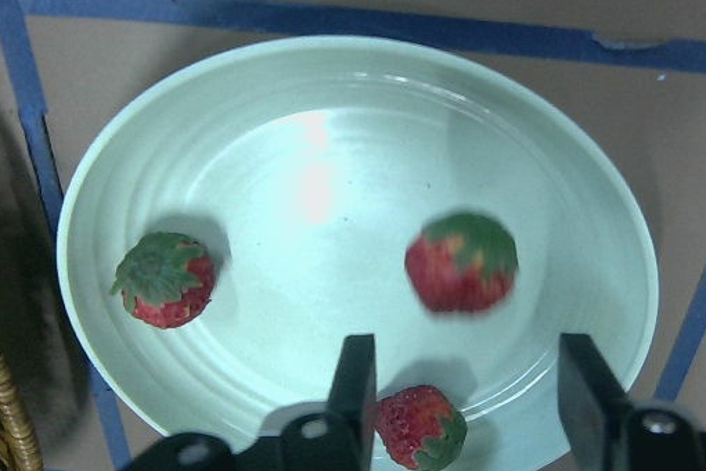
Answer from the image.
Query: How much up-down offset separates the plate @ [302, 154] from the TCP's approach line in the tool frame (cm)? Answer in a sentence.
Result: In the gripper frame, the plate @ [302, 154]'s up/down displacement from the approach line is 4.6 centimeters up.
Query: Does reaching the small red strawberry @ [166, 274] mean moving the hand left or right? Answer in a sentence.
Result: To line up with the small red strawberry @ [166, 274], the gripper must shift left.
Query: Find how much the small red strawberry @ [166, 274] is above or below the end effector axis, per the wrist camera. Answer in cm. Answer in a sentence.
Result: Seen from the wrist camera, the small red strawberry @ [166, 274] sits off the gripper axis vertically, at 0.7 centimeters up.
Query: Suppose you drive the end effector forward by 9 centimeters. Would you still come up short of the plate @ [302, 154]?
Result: no
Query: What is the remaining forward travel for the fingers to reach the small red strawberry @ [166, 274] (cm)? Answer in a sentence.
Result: The axial distance from the jaws to the small red strawberry @ [166, 274] is 5.1 centimeters.
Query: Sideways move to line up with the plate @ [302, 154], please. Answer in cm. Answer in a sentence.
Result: The side offset from the fingertips to the plate @ [302, 154] works out to 5.0 centimeters left.
